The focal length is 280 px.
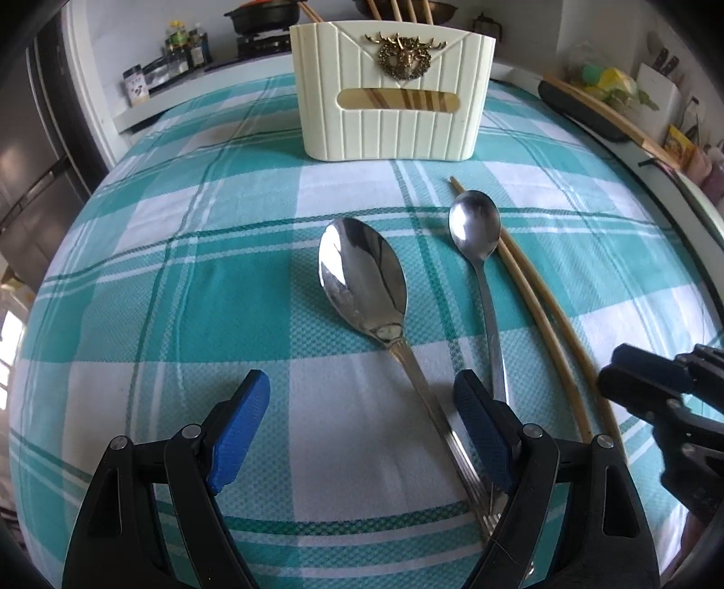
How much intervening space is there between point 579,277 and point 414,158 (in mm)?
168

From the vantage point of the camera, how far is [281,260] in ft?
0.528

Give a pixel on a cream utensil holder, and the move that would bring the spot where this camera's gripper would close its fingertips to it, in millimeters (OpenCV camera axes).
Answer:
(388, 113), offset (23, -182, 54)

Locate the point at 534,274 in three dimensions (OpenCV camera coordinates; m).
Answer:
(0.109, -0.016, 0.149)

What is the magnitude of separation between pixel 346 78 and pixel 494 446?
0.231 metres

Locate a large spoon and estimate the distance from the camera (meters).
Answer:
(362,276), 0.134 meters

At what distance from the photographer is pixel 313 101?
0.176 metres

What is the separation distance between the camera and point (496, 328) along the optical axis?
132 mm

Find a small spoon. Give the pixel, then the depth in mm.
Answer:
[475, 226], 157 mm

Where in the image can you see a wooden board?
(620,123)

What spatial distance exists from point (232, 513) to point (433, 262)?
16.8cm

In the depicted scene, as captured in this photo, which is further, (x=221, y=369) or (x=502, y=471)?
(x=221, y=369)

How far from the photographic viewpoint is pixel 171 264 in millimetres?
163

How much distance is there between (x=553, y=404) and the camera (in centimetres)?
10.9

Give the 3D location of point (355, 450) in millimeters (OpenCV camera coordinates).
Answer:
(-2, 62, 105)

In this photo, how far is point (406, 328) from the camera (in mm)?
135

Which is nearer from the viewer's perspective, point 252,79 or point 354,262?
point 354,262

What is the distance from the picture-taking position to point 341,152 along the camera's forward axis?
0.214 metres

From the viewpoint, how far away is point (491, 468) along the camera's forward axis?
70 mm

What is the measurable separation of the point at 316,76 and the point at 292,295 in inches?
6.38

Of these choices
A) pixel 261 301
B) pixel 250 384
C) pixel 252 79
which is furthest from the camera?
pixel 252 79
